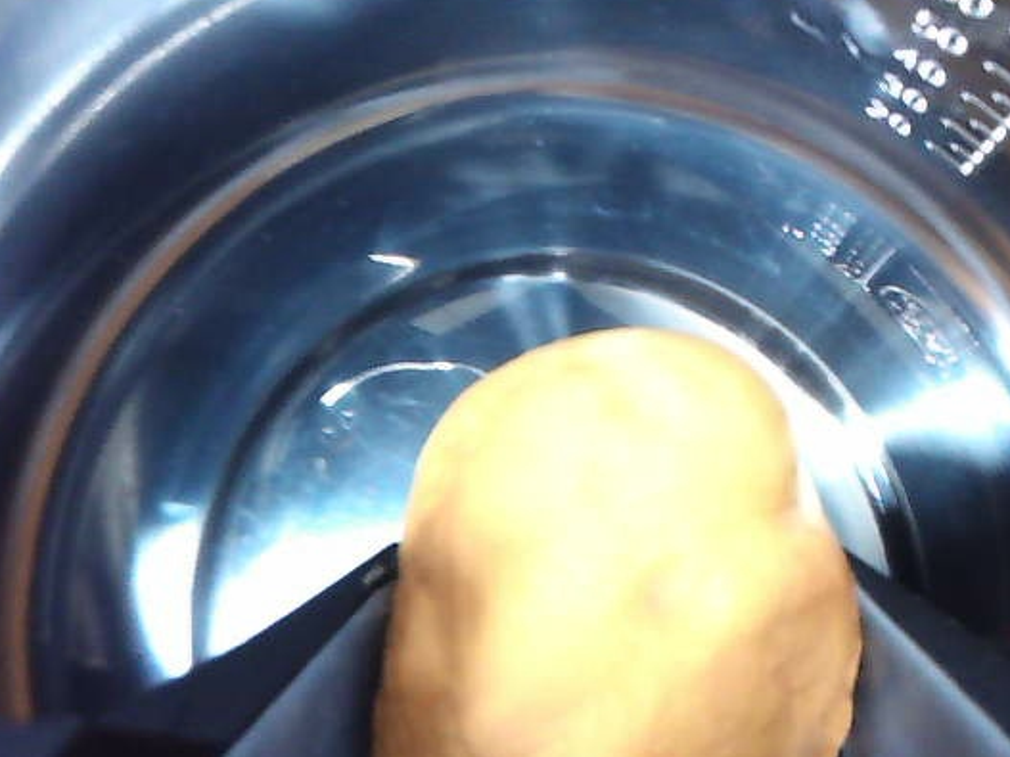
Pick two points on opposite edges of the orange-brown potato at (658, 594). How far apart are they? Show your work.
True size ≈ 5.7 cm
Edges: (393, 594), (855, 594)
Apparent size = 855 - 393 = 462 px
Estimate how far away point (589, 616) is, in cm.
8.5
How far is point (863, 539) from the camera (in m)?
0.154
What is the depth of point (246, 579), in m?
0.161
